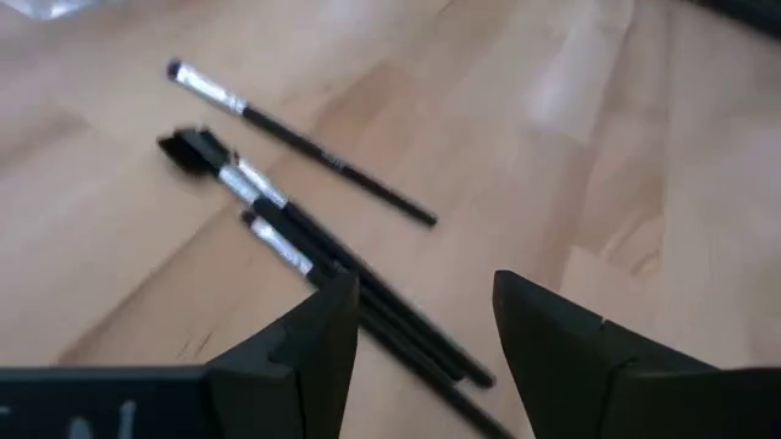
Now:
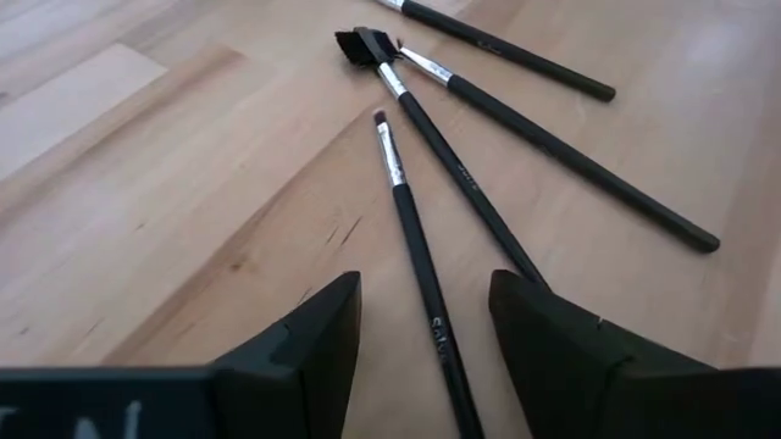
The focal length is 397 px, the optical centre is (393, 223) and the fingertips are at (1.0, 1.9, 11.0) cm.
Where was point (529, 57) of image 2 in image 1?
[364, 179]
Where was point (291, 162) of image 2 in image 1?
[135, 267]
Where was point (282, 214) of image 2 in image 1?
[132, 320]
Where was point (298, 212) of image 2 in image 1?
[147, 322]
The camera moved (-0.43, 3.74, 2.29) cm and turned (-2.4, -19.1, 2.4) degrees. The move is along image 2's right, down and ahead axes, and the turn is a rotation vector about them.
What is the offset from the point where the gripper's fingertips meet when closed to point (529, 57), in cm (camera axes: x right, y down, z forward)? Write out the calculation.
In image 1: (364, 179)
Lens distortion: small
Without the rotation = (364, 179) rotated by (2.4, 19.1, -2.4) degrees = (497, 159)
Parallax in y = 159 − 57 = 102 px
Pixels from centre = 159 − 223 = -64 px
Depth = (focal length × move down − pixels from centre × move ahead) ÷ parallax = (397 × 3.74 − (-64) × 2.29) ÷ 102 = (1484.78 − (-146.56)) ÷ 102 = 1631.34 ÷ 102 = 16.0 cm
Right of the camera = (x − centre x) × depth ÷ focal length = (529 − 393) × 16.0 ÷ 397 = 5.5 cm
Down from the camera = (y − centre y) × depth ÷ focal length = (57 − 223) × 16.0 ÷ 397 = -6.7 cm
From the fingertips = (right, down, depth) − fingertips = (5.5, -6.7, 16.0) − (1.0, 1.9, 11.0) = (4.5, -8.6, 5.0) cm
Between the fingers? no
